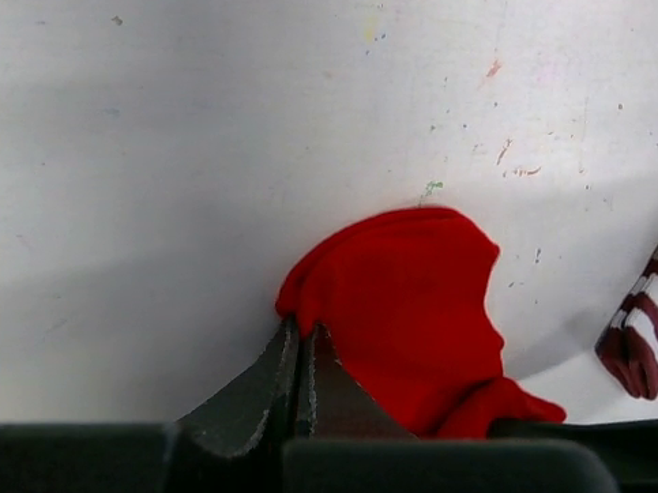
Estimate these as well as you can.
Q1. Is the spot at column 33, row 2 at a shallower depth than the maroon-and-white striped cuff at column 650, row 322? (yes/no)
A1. Yes

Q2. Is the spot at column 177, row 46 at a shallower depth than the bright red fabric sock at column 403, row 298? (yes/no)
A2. Yes

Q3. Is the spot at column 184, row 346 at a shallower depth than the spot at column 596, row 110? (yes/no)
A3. Yes

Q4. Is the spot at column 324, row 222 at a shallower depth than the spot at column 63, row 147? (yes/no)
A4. No

